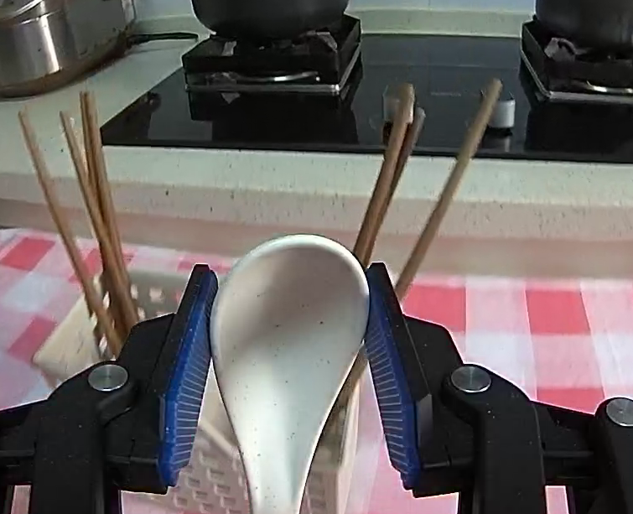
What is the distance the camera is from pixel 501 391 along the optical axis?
0.082 metres

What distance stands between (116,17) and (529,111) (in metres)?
0.697

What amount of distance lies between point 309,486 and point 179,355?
0.573 feet

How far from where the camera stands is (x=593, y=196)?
0.399 metres

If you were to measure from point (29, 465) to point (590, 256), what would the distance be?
471 millimetres

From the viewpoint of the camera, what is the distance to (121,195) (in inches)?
19.04

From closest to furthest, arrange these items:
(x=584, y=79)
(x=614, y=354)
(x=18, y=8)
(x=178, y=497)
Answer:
(x=178, y=497) → (x=614, y=354) → (x=584, y=79) → (x=18, y=8)

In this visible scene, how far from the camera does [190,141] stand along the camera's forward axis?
1.725 feet

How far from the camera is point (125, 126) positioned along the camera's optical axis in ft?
1.853

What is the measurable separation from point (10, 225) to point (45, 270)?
0.130 meters

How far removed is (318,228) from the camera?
45.6cm

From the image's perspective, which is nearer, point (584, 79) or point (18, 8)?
point (584, 79)

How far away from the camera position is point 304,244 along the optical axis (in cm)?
11.6

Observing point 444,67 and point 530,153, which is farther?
point 444,67

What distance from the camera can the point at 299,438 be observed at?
0.390ft

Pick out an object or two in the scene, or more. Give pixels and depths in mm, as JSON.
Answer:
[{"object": "kitchen counter", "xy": [537, 197], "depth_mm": 406}, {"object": "red-and-white checked cloth", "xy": [579, 356], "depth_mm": 384}, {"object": "rice cooker", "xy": [51, 12], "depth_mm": 649}, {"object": "beige woven utensil holder", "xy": [327, 485], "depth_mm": 232}]

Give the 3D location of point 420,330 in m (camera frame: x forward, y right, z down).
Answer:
(0.103, 0.021, 0.015)

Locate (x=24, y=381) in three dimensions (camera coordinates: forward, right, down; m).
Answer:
(0.389, -0.246, 0.118)
